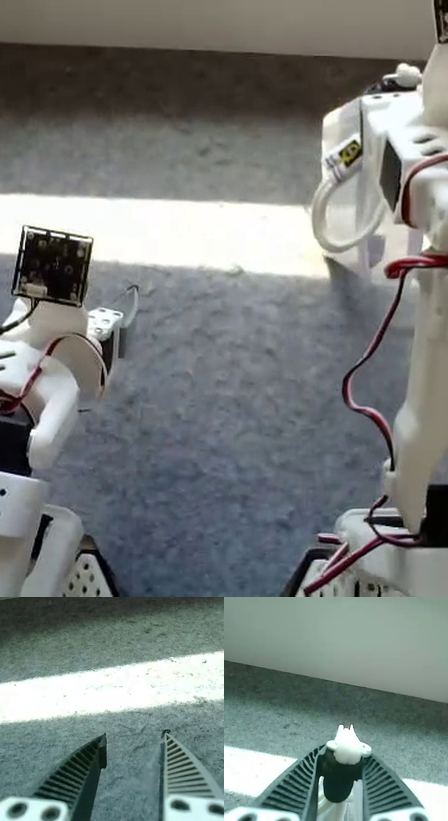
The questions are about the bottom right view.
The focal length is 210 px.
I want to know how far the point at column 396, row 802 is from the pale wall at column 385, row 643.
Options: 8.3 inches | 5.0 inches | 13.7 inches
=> 13.7 inches
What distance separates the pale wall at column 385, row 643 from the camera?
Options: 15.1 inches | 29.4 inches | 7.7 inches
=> 15.1 inches
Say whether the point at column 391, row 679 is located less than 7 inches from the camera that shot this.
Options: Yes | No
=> No
